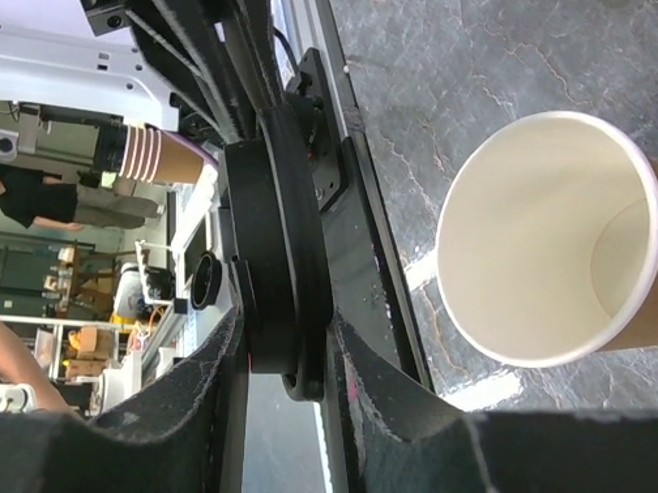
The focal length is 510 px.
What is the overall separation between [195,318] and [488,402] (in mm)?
599

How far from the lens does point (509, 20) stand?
0.327 meters

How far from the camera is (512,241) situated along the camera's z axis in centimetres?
22.6

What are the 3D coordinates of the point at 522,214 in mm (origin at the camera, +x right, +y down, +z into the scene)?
(82, -14, 224)

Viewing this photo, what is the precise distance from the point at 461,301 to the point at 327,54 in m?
0.410

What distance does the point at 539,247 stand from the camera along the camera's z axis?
234 millimetres

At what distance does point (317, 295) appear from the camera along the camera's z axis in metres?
0.126

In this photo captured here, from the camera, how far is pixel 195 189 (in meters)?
0.926

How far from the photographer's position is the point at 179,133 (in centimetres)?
46.4

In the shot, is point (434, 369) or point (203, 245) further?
point (203, 245)

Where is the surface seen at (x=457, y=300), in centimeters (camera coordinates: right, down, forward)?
(5.1, 2.2, 20.8)

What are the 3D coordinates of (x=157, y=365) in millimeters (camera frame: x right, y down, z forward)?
(-336, 234, 974)

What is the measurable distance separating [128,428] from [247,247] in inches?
2.53

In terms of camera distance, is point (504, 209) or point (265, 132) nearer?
point (265, 132)

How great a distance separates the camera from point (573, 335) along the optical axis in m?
0.206

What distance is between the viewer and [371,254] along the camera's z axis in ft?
1.380

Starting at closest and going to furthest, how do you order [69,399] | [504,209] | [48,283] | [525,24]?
[504,209]
[525,24]
[69,399]
[48,283]

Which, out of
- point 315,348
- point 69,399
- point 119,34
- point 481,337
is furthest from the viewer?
point 69,399

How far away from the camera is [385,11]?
0.458 metres

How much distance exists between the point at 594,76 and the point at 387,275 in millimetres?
195

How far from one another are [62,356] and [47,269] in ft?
3.984

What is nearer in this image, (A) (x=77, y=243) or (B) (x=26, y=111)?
(B) (x=26, y=111)

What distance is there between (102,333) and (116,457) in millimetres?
3931
